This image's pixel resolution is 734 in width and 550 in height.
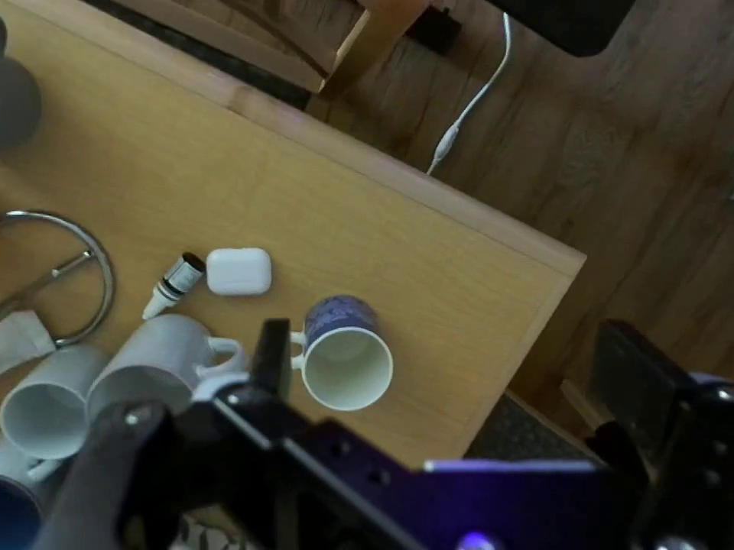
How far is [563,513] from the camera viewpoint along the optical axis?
3.43 inches

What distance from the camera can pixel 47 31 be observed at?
44.5 centimetres

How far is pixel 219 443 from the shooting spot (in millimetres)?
108

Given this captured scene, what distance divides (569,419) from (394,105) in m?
0.943

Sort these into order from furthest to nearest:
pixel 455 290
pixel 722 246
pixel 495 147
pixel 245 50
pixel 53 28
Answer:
pixel 722 246 → pixel 495 147 → pixel 245 50 → pixel 455 290 → pixel 53 28

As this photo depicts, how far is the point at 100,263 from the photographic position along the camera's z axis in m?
0.507

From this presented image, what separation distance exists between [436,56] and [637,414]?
3.975 feet

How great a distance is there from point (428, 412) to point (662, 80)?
108.9 centimetres

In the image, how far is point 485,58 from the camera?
125.1cm

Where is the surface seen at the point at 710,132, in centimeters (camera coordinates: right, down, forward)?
(79.5, -33.1, 135.5)

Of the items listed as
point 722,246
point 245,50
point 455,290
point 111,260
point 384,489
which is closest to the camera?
point 384,489

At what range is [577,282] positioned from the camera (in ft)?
4.698

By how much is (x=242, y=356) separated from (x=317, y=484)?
426 mm

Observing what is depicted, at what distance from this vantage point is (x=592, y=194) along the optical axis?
4.478ft

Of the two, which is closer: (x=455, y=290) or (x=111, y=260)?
(x=111, y=260)

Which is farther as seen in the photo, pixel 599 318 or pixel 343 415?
pixel 599 318

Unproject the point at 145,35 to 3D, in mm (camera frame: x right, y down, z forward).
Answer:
(-186, -201, 461)

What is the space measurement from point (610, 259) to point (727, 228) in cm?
29.7

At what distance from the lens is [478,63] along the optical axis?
4.109 feet

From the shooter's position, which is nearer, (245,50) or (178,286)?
(178,286)

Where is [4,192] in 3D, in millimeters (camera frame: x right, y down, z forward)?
(-321, -73, 479)

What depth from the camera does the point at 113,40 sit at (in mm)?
453

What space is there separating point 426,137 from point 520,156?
22.4 centimetres
